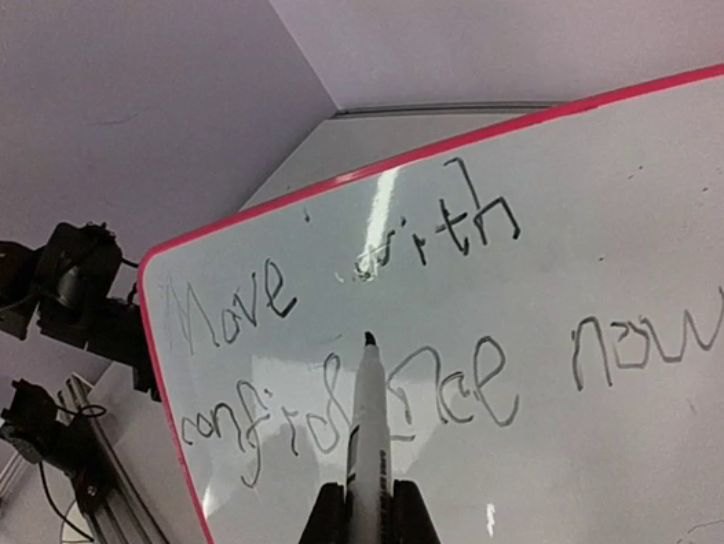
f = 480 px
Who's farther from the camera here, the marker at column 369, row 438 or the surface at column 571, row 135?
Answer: the surface at column 571, row 135
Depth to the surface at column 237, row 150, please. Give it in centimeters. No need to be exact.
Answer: 88 centimetres
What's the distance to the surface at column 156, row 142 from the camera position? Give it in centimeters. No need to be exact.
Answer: 77 centimetres
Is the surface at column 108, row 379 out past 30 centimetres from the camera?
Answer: yes
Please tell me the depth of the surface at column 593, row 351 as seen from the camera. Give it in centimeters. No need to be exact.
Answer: 20 centimetres
